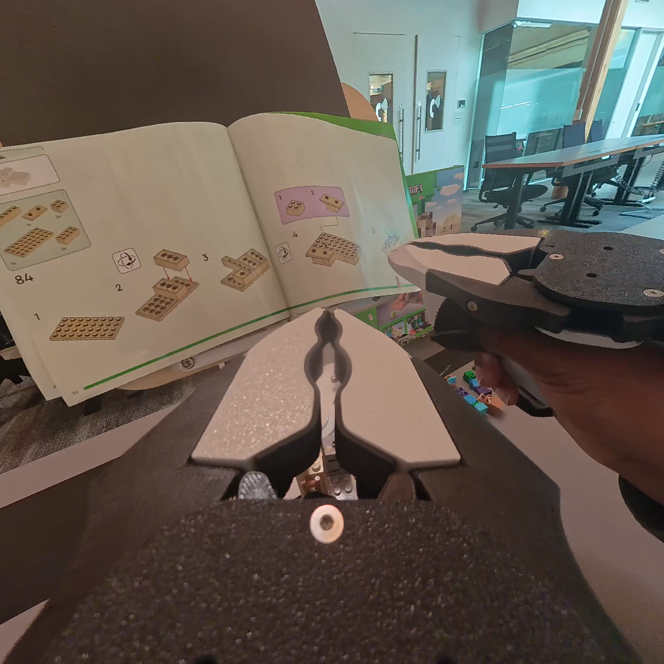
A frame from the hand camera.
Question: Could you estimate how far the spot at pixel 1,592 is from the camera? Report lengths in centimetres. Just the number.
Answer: 25.4

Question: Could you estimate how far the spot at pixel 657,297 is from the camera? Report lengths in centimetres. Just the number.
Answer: 10.7

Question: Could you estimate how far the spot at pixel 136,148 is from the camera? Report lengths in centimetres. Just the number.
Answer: 21.3

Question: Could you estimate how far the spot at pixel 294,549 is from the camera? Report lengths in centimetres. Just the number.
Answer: 4.6

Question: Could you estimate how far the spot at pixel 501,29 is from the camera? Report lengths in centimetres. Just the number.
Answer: 435.7

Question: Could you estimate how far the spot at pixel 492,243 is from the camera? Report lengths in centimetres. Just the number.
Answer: 17.5

